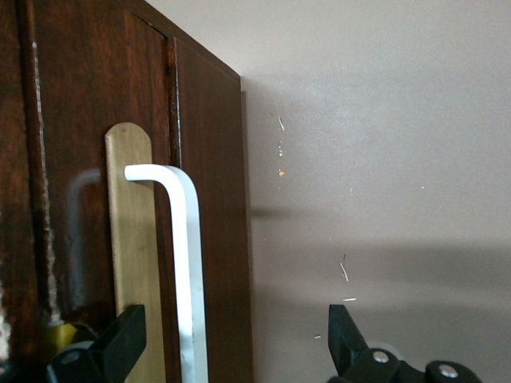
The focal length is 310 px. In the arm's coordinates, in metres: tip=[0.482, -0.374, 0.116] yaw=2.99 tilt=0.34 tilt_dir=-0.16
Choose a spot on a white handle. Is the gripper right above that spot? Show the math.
White handle: at (180, 187)
Spot straight below the gripper: (293, 251)
Error right in the image ≈ -0.014 m
Error up in the image ≈ 0.068 m
Image right, in the arm's axes = (cos(yaw), sin(yaw)) = (cos(2.99), sin(2.99)) = (-0.989, 0.151)
Image up, in the arm's axes = (-sin(yaw), cos(yaw)) = (-0.151, -0.989)
Move = error right × image right + error up × image up = -0.014 × (-0.989, 0.151) + 0.068 × (-0.151, -0.989) = (0.004, -0.069) m
New position = tip + move = (0.482, -0.374) + (0.004, -0.069) = (0.486, -0.443) m
Distance to move = √(0.004² + (-0.069)²) = 0.069 m
Lined up (within 0.02 m)? 0.069 ≥ 0.02, so no
